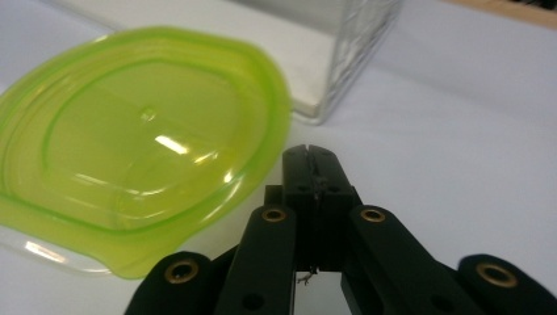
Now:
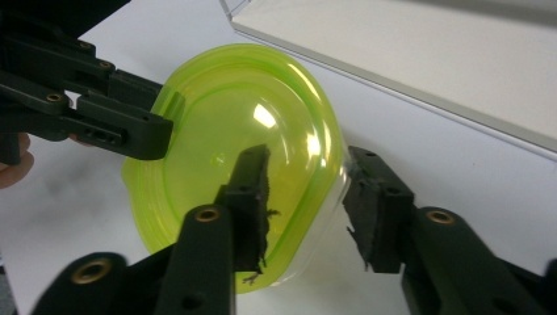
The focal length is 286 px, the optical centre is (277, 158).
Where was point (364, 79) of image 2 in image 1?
[71, 14]
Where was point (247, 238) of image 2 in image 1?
on the gripper
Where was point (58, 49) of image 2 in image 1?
moved
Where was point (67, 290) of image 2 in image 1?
on the gripper
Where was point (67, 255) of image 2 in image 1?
out of view
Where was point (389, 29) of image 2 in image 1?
out of view
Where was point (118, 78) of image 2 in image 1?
moved
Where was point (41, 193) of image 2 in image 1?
out of view
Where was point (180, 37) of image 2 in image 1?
out of view
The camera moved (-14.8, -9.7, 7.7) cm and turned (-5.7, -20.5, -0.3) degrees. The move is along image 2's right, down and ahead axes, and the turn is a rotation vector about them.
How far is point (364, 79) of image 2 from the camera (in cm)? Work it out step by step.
Match in image 1: (71, 14)
Lens distortion: small
Without the rotation = (71, 14) rotated by (5.7, 20.5, 0.3) degrees = (194, 3)
Shift in x = 194 − 364 = -170 px
Pixels from centre = 194 − 277 = -83 px
Depth = (focal length × move right − pixels from centre × move ahead) ÷ shift = (286 × (-14.8) − (-83) × 7.7) ÷ (-170) = (-4232.8 − (-639.1)) ÷ (-170) = -3593.7 ÷ (-170) = 21.1 cm
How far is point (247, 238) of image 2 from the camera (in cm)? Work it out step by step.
Match in image 1: it moves with the camera, so can't triangulate
Estimated depth ≈ 7.7 cm
